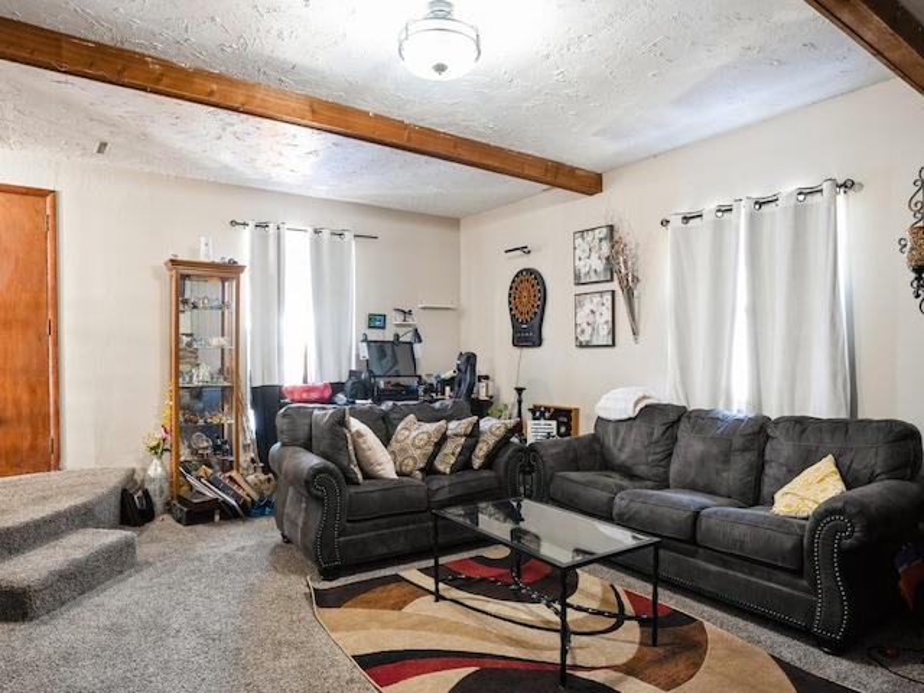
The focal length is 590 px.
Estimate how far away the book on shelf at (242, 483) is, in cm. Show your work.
Endpoints: (227, 471), (256, 500)
Real size ≈ 34.1 cm
Size in pixels = sqrt((256 - 227)^2 + (500 - 471)^2) = 41 px
Distance from the camera = focal length * real size / size in pixels = 590 * 34.1 / 41 = 490.7 cm
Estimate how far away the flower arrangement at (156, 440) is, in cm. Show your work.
Endpoints: (145, 450), (170, 434)
Real size ≈ 24.6 cm
Size in pixels = sqrt((170 - 145)^2 + (450 - 434)^2) = 30 px
Distance from the camera = focal length * real size / size in pixels = 590 * 24.6 / 30 = 483.8 cm
